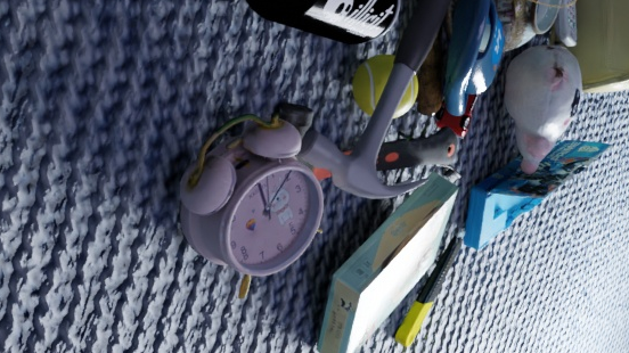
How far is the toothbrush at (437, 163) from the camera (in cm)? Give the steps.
Edges: (403, 140), (459, 140)
Physical span across the line of sight ≈ 6.7 cm
Span in pixels = 459 − 403 = 56 px
Focal length ≈ 1050 px
Distance from the camera = focal length × physical span ÷ span in pixels = 1050 × 6.7 ÷ 56 = 125.6 cm
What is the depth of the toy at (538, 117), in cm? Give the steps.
Edges: (533, 45), (533, 172)
Physical span across the line of sight ≈ 16.9 cm
Span in pixels = 172 − 45 = 127 px
Distance from the camera = focal length × physical span ÷ span in pixels = 1050 × 16.9 ÷ 127 = 139.7 cm
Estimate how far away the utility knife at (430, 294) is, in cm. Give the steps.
Edges: (462, 239), (400, 344)
Physical span across the line of sight ≈ 15.9 cm
Span in pixels = √((462 − 400)² + (344 − 239)²) = 122 px
Distance from the camera = focal length × physical span ÷ span in pixels = 1050 × 15.9 ÷ 122 = 136.8 cm
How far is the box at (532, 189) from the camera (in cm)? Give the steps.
Edges: (464, 243), (597, 141)
Physical span across the line of sight ≈ 23.7 cm
Span in pixels = √((597 − 464)² + (243 − 141)²) = 168 px
Distance from the camera = focal length × physical span ÷ span in pixels = 1050 × 23.7 ÷ 168 = 148.1 cm
